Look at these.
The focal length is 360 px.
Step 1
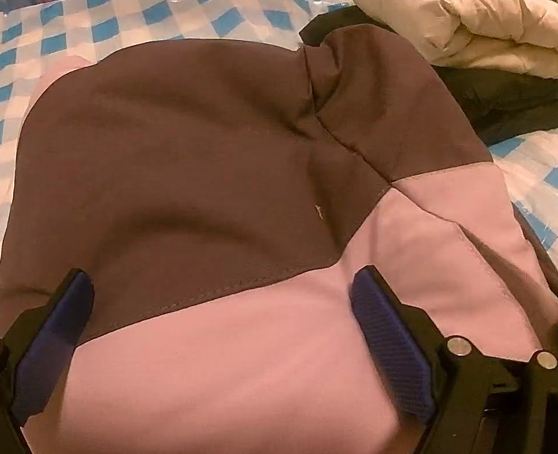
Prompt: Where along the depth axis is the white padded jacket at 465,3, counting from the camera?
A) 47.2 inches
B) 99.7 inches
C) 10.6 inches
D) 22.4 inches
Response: C

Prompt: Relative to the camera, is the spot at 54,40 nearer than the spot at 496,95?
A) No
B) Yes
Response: A

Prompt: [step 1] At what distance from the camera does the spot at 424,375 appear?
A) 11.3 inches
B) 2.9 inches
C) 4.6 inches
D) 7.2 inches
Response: B

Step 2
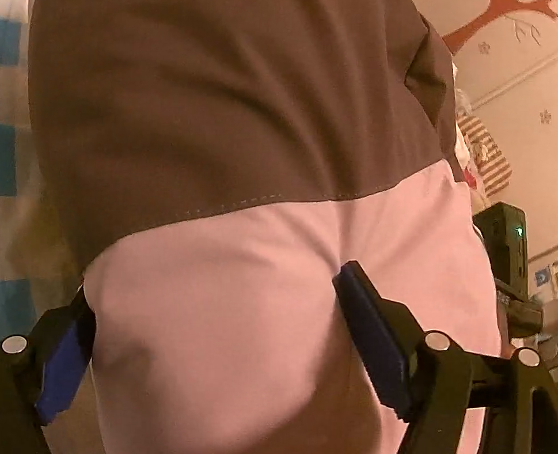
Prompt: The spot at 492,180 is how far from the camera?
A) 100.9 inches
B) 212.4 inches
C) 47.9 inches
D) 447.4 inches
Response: C

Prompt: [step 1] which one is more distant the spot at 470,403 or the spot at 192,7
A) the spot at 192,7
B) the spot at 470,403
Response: A

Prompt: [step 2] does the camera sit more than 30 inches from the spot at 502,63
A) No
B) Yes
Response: B

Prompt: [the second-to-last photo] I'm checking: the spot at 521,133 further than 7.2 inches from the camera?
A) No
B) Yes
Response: B

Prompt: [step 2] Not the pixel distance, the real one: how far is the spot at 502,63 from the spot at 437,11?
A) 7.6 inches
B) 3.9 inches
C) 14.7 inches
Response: C

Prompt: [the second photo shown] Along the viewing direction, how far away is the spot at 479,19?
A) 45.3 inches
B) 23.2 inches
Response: A

